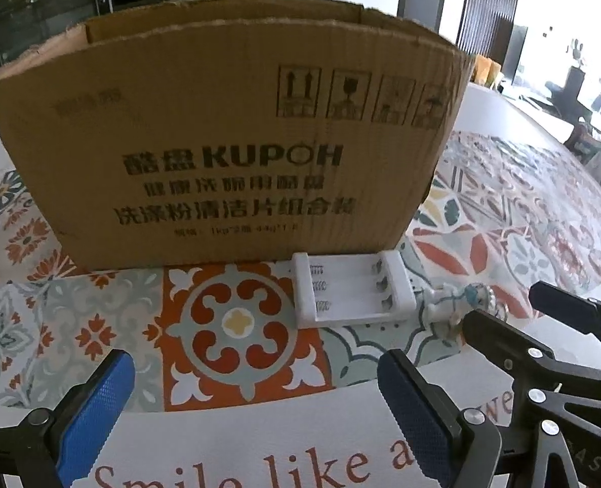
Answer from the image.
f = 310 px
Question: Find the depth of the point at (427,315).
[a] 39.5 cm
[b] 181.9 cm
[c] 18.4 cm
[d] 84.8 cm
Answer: [c]

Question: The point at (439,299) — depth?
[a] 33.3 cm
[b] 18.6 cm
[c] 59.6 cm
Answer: [b]

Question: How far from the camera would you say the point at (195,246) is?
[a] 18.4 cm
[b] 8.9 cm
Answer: [a]

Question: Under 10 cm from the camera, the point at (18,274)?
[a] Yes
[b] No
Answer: [b]

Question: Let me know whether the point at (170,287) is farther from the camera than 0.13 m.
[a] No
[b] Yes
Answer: [b]

